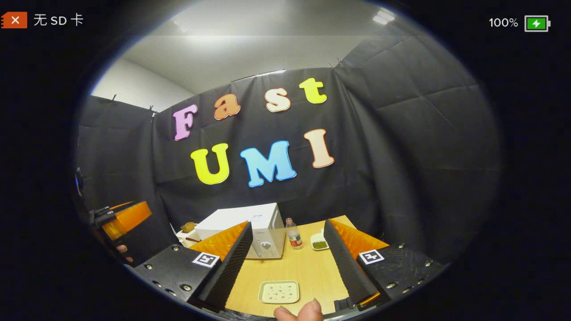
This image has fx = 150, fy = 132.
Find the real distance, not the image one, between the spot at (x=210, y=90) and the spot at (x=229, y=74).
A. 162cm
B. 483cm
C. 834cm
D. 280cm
A
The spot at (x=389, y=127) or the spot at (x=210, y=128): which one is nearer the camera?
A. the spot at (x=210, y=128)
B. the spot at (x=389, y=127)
B
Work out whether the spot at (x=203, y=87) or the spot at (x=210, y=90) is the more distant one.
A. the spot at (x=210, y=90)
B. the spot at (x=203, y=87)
B
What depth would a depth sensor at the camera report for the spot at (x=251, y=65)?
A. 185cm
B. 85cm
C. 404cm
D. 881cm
A
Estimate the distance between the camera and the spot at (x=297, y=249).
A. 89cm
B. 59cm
B
